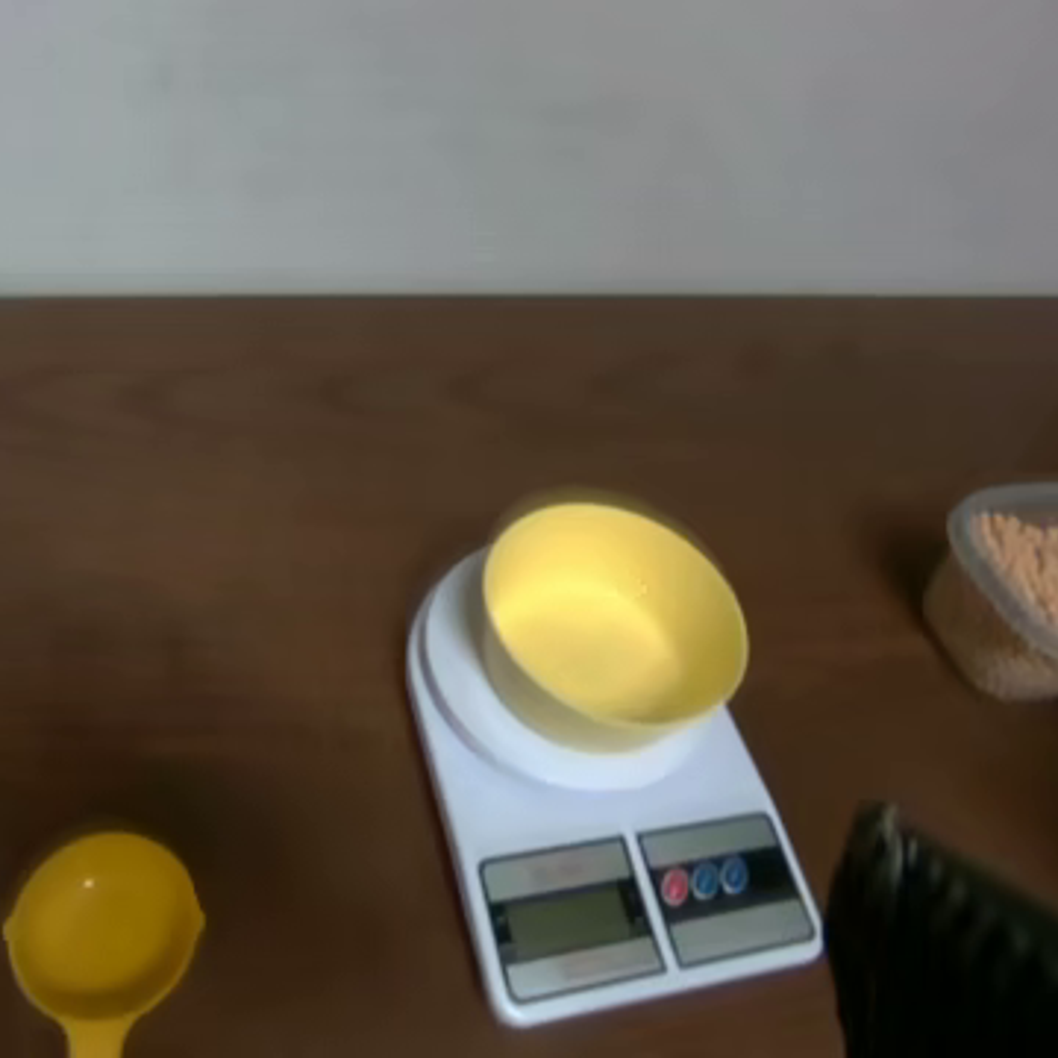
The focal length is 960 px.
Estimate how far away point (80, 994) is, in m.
0.345
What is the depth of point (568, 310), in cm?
71.2
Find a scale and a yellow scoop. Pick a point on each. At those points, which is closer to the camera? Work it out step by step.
Scale: pixel (630, 880), depth: about 39.9 cm
Yellow scoop: pixel (101, 927), depth: about 35.7 cm
Compare the depths: 35.7 < 39.9
Answer: yellow scoop
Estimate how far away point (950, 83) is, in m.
0.675
